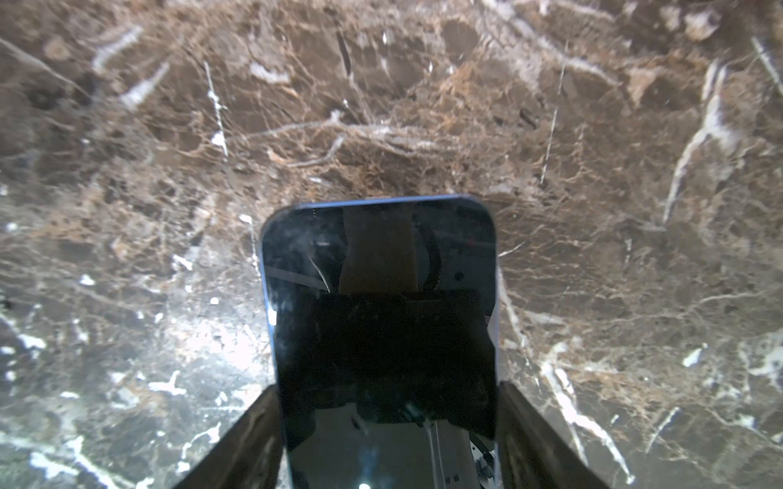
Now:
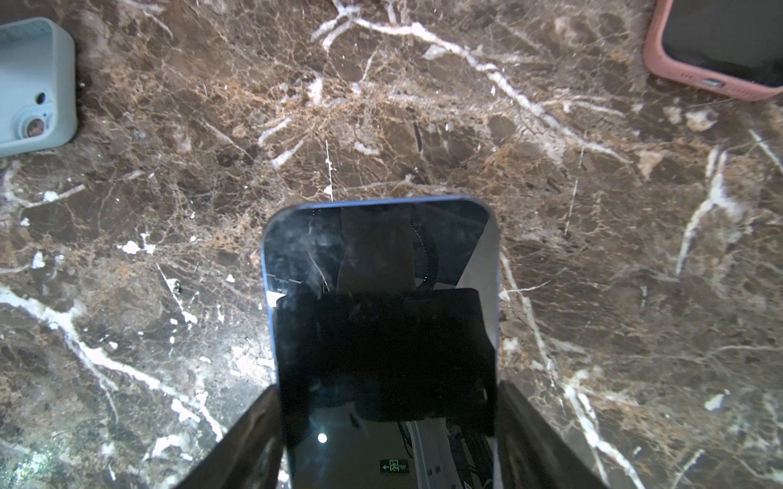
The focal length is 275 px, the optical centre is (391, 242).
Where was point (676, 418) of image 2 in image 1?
[654, 379]
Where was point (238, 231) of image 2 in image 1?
[86, 210]
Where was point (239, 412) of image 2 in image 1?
[135, 453]
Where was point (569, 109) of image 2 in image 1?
[546, 10]
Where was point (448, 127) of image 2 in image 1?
[386, 38]
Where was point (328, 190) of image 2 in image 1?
[218, 139]
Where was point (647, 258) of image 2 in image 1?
[633, 205]
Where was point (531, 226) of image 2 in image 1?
[501, 175]
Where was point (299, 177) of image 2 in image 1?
[170, 121]
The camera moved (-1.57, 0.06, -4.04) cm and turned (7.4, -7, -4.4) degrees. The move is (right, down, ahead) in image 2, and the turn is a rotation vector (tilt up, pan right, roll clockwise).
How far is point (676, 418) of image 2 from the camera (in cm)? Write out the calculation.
In image 1: (654, 379)
Lens distortion: small, but non-square pixels can throw off triangulation
Depth by eye ≈ 15.0 cm
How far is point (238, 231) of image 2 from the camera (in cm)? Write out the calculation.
In image 1: (86, 210)
Lens distortion: small
Without the rotation = (86, 210) rotated by (-7.4, 7, 4.4) degrees = (156, 228)
Disparity in x = 156 − 238 = -82 px
Pixels from centre = 156 − 391 = -235 px
Depth = (focal length × move right − pixels from centre × move ahead) / disparity = (275 × (-1.57) − (-235) × (-4.04)) / (-82) = (-431.75 − 949.4) / (-82) = -1381.15 / (-82) = 16.8 cm
